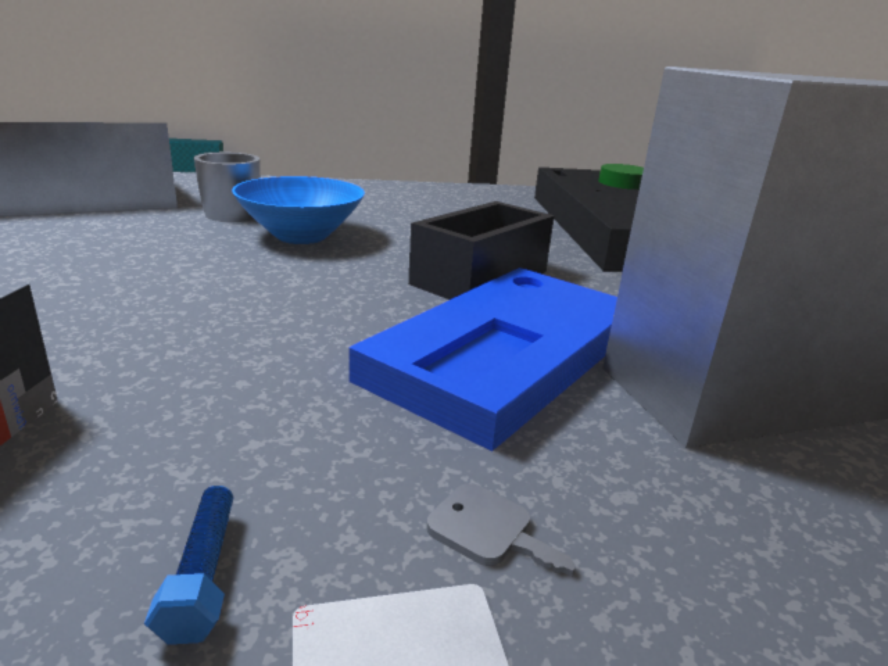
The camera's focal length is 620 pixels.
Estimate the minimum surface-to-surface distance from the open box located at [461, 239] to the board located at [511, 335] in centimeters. 0.9 cm.
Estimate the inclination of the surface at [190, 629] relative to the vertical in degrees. 0 degrees.
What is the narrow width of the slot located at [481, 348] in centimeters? 2.9 cm.
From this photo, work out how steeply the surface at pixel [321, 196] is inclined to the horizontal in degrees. 52 degrees.
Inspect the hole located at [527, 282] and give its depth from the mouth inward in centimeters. 0.5 cm.
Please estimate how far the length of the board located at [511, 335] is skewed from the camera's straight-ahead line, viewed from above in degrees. 35 degrees.
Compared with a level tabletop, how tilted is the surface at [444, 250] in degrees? 90 degrees.
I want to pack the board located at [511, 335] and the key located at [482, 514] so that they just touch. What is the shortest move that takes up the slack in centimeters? 2.5 cm.
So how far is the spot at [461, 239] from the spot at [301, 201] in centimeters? 18.9 cm.
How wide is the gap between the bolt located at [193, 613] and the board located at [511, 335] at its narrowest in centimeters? 8.6 cm.
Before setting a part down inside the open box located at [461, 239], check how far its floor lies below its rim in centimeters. 3.5 cm.
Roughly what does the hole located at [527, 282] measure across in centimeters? 1.8 cm.
